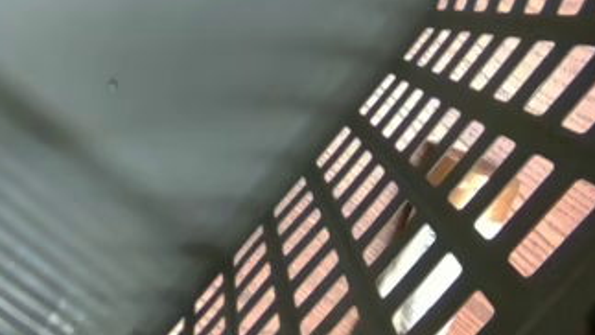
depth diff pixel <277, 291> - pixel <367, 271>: 56 mm.
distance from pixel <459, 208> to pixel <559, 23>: 77 mm.
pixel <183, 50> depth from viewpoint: 337 mm.
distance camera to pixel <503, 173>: 182 mm.
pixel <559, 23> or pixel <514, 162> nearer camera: Pixel <514, 162>.
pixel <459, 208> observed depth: 190 mm.
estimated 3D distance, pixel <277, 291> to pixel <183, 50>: 150 mm.
